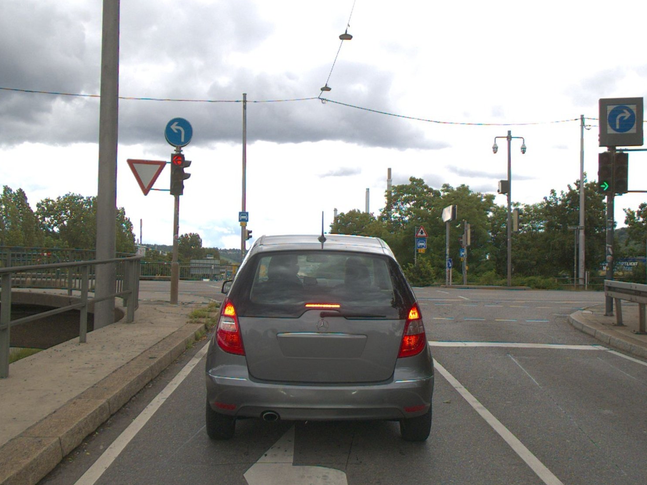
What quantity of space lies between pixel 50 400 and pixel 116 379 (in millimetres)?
928

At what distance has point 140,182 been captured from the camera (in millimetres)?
14998

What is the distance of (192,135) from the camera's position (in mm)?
15367

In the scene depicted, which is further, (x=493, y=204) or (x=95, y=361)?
(x=493, y=204)

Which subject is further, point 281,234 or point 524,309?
point 524,309

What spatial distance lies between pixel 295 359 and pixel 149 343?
15.3ft

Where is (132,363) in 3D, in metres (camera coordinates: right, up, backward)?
(-2.09, -1.26, -7.73)

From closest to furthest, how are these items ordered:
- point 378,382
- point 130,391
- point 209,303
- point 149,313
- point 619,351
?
point 378,382 < point 130,391 < point 619,351 < point 149,313 < point 209,303

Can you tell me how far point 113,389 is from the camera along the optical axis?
636cm

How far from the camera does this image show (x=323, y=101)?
121 ft

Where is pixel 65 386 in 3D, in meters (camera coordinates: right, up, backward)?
(-2.34, -1.24, -6.40)

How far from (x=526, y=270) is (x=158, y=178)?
40.5 m

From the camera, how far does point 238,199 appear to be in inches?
1712

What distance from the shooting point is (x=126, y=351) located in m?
8.54

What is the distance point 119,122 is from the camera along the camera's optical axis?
11.7 meters

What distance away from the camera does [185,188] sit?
1510 cm

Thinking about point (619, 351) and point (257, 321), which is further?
point (619, 351)

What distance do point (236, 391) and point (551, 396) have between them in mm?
3800

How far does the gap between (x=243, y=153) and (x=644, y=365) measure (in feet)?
128

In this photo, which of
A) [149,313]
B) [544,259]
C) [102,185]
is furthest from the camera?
[544,259]

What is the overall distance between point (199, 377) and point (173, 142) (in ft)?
27.6

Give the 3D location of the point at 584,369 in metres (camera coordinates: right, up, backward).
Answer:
(3.34, -1.55, -8.97)

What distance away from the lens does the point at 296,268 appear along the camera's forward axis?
645 centimetres
